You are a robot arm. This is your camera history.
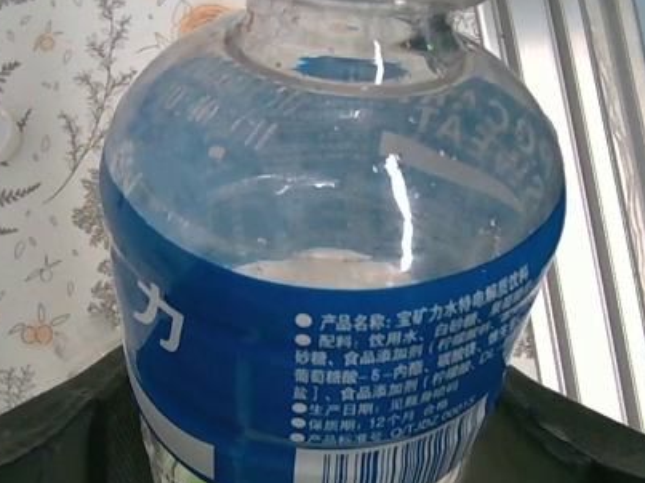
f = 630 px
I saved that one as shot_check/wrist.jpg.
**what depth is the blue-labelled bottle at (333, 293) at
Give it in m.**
0.065 m or so.

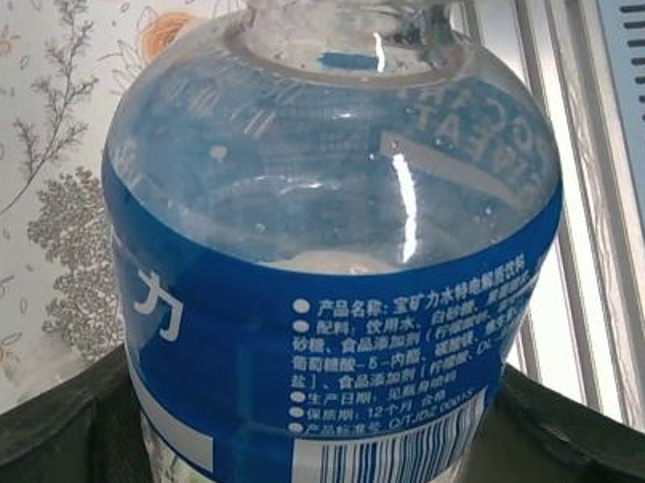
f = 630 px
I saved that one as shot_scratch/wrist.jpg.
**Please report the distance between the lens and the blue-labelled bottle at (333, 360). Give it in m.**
About 0.069 m.

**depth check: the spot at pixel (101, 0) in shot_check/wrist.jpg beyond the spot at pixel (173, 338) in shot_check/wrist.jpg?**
Yes

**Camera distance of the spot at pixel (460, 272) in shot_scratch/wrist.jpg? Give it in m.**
Its depth is about 0.068 m.

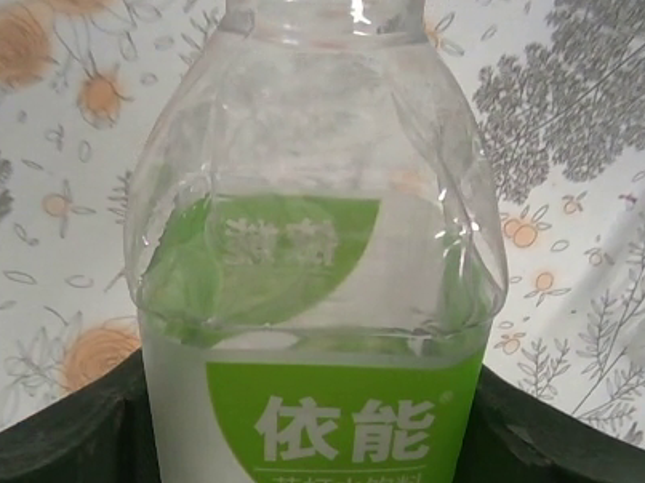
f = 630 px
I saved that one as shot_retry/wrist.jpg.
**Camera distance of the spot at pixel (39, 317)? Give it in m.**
About 0.265 m from the camera.

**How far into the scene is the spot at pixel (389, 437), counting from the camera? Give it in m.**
Somewhere near 0.092 m.

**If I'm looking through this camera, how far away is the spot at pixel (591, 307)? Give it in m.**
Its depth is about 0.300 m.

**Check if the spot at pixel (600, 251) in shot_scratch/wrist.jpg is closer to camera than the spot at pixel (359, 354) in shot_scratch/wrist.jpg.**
No

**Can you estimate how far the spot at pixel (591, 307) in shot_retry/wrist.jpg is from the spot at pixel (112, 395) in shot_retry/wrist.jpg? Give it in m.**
0.257 m or so.

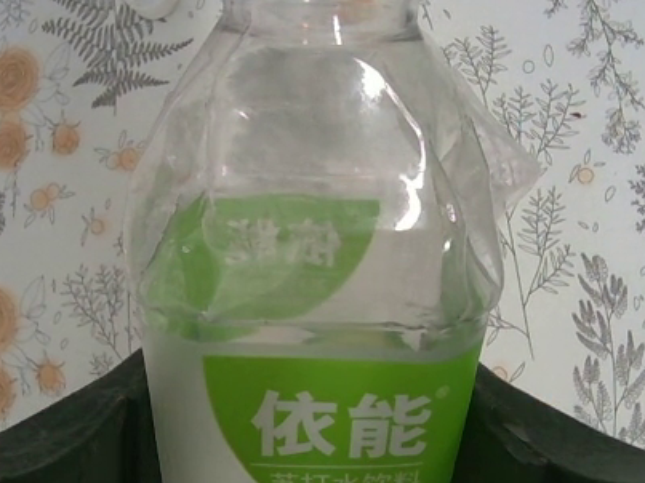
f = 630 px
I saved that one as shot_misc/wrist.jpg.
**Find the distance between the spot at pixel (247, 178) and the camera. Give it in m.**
0.082 m or so.

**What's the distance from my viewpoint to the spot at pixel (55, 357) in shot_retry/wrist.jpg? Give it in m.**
0.269 m.

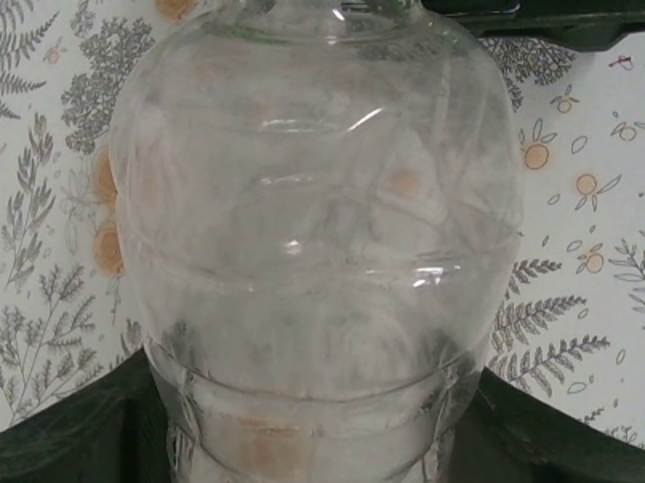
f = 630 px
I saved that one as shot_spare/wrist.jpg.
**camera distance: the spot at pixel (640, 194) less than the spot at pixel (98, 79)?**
Yes

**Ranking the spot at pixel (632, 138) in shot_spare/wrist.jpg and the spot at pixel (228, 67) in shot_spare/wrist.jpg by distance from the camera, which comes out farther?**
The spot at pixel (632, 138) in shot_spare/wrist.jpg is deeper.

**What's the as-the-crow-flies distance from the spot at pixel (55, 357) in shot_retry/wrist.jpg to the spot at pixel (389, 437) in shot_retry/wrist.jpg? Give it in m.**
Close to 0.219 m.

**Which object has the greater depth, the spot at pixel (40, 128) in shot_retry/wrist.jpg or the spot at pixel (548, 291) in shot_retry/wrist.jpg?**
Looks like the spot at pixel (548, 291) in shot_retry/wrist.jpg.

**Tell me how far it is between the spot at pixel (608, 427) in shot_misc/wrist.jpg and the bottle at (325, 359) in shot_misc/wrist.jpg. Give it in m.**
Around 0.260 m.

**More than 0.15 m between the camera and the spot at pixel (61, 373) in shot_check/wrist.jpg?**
Yes

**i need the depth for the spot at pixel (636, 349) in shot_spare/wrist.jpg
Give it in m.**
Depth: 0.264 m.

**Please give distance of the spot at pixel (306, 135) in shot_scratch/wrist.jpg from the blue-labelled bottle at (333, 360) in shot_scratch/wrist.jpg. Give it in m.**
I'd say 0.025 m.

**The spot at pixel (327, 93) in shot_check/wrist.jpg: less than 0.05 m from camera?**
No

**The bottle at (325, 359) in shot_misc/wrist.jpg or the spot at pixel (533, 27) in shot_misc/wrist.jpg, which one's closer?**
The bottle at (325, 359) in shot_misc/wrist.jpg is the nearer one.

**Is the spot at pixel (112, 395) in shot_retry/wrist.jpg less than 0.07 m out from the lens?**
No

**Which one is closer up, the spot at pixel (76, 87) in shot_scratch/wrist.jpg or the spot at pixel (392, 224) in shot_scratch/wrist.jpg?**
The spot at pixel (392, 224) in shot_scratch/wrist.jpg sits closer.

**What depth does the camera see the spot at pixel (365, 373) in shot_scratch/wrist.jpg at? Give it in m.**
The spot at pixel (365, 373) in shot_scratch/wrist.jpg sits about 0.071 m away.

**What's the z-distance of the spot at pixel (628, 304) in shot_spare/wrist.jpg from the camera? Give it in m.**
Depth: 0.266 m.

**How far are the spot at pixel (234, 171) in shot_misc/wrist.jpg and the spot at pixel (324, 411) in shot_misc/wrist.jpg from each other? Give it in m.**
approx 0.036 m

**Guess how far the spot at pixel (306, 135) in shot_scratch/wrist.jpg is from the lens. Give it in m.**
0.071 m.

